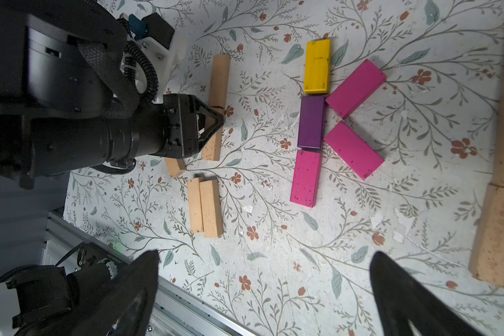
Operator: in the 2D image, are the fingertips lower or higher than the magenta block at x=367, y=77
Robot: lower
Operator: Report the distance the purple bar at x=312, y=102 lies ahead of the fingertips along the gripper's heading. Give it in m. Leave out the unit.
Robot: 0.190
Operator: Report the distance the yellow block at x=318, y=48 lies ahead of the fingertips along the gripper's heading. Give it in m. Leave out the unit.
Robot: 0.219
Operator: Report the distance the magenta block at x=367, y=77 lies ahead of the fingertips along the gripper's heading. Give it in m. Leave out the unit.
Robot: 0.178
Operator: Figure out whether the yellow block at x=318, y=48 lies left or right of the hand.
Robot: right
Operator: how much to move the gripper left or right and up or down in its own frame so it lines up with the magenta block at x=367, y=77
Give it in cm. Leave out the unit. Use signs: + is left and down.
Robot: [-11.0, -4.2]
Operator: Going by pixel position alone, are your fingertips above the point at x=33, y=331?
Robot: yes
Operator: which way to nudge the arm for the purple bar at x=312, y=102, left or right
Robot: right
